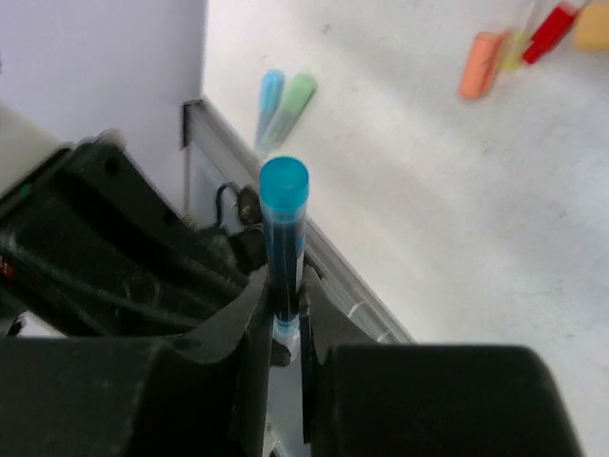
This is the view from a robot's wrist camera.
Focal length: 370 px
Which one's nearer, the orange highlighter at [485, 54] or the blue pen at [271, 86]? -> orange highlighter
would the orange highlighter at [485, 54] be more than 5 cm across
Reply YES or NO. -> NO
